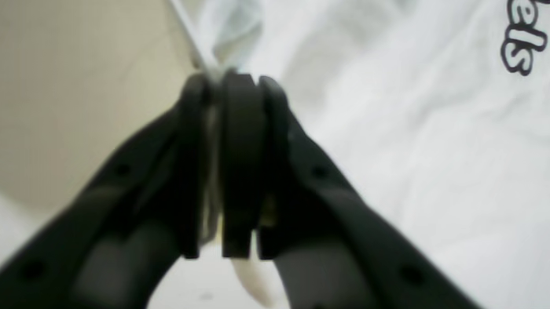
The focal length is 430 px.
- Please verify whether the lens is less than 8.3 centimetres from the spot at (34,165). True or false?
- False
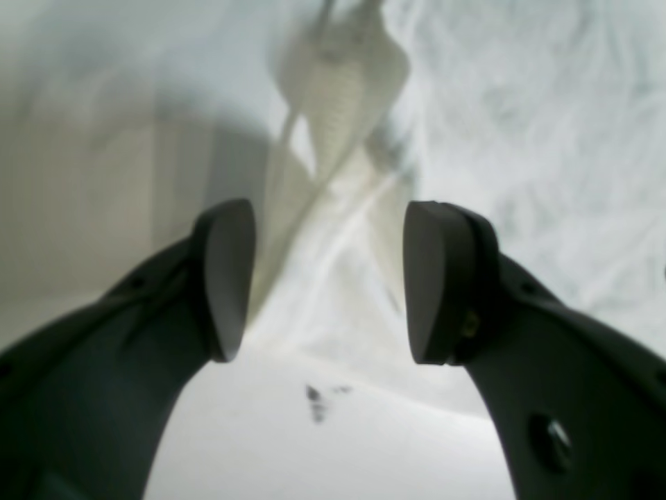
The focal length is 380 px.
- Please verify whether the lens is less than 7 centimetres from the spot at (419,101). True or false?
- False
